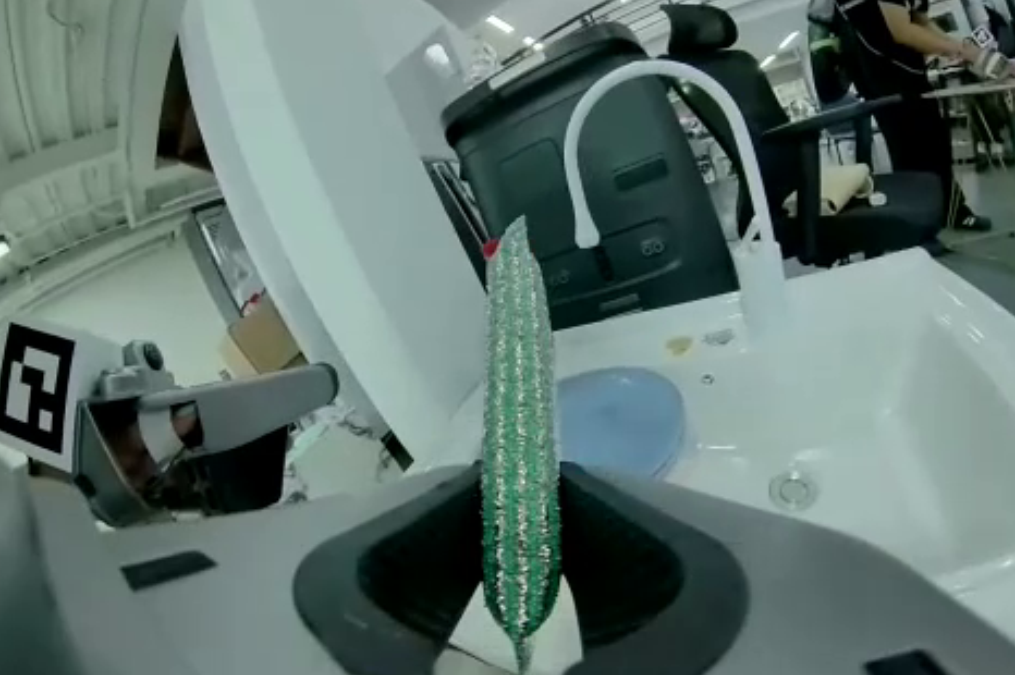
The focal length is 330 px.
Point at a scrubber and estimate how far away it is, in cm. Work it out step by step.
Position in the image: (521, 438)
Edges: (482, 445), (556, 443)
Size in pixels = sqrt((556 - 482)**2 + (445 - 443)**2) = 74 px
Real size ~ 2.2 cm
Distance from the camera = focal length * real size / size in pixels = 330 * 2.2 / 74 = 9.8 cm
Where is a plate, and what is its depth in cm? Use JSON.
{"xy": [608, 419], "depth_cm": 39.3}
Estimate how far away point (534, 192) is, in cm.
74.0
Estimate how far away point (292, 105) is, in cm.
40.0
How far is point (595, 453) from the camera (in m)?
0.354
